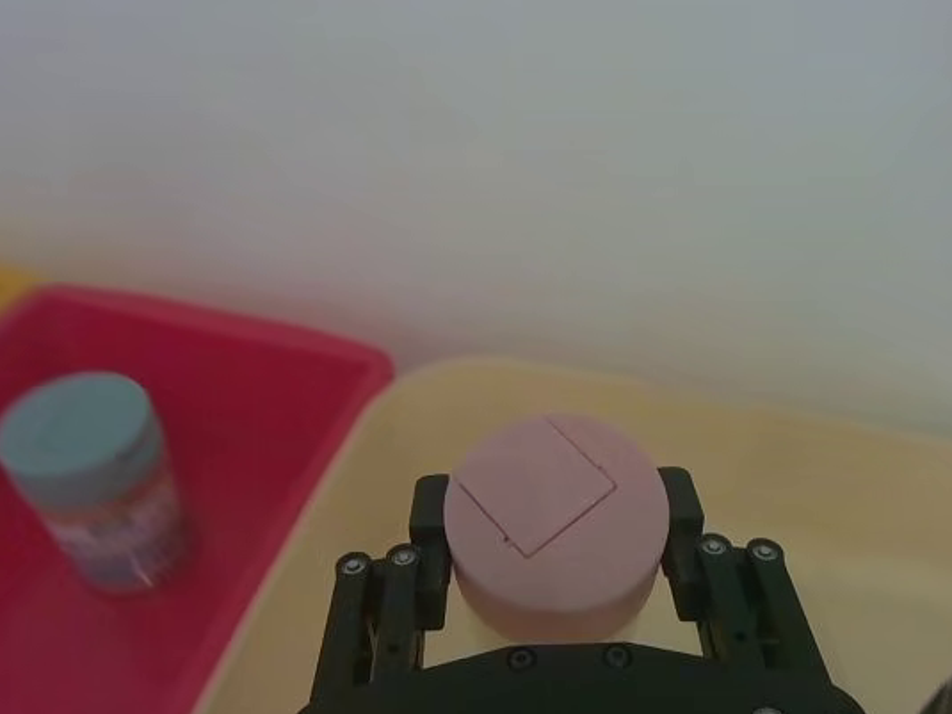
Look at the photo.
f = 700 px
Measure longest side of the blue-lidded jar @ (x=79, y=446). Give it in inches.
approximately 3.4 inches
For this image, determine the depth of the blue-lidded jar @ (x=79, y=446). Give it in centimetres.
approximately 23.7 centimetres
